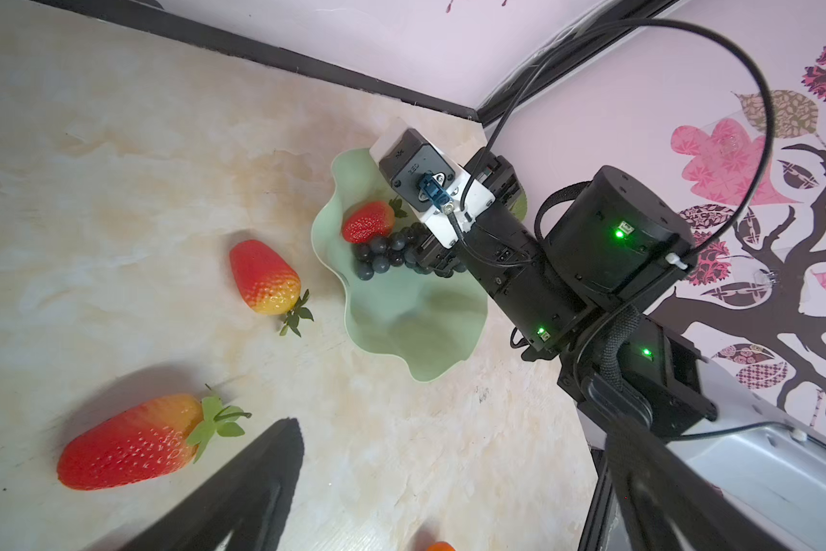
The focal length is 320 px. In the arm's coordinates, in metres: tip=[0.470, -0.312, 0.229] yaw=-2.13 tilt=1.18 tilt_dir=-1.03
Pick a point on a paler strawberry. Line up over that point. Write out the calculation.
Paler strawberry: pixel (268, 282)
Where the gripper would land: (217, 444)
Offset right in the image: about -0.005 m, ignoring height (the point only appears right of the landing spot because of the viewpoint)
Offset up in the image: about 0.099 m
Image right, in the arm's axes = (cos(yaw), sin(yaw)) = (cos(-2.13), sin(-2.13)) = (-0.531, -0.848)
Image up, in the arm's axes = (-sin(yaw), cos(yaw)) = (0.848, -0.531)
Move = offset right * image right + offset up * image up = -0.005 * (-0.531, -0.848) + 0.099 * (0.848, -0.531) = (0.087, -0.048) m
Goal = tip + move = (0.470, -0.312) + (0.087, -0.048) = (0.557, -0.360) m
Length of the move = sqrt(0.087^2 + (-0.048)^2) = 0.099 m
Lined up before moving (within 0.02 m)? 0.099 >= 0.02, so no
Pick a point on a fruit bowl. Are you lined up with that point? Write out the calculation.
Fruit bowl: pixel (413, 316)
Where the gripper would land: (217, 444)
Offset right in the image: about 0.161 m
Offset up in the image: about 0.121 m
Image right, in the arm's axes = (cos(yaw), sin(yaw)) = (cos(-2.13), sin(-2.13)) = (-0.531, -0.848)
Image up, in the arm's axes = (-sin(yaw), cos(yaw)) = (0.848, -0.531)
Move = offset right * image right + offset up * image up = 0.161 * (-0.531, -0.848) + 0.121 * (0.848, -0.531) = (0.017, -0.201) m
Goal = tip + move = (0.470, -0.312) + (0.017, -0.201) = (0.487, -0.513) m
Length of the move = sqrt(0.017^2 + (-0.201)^2) = 0.202 m
Lined up (within 0.02 m)? 0.202 >= 0.02, so no
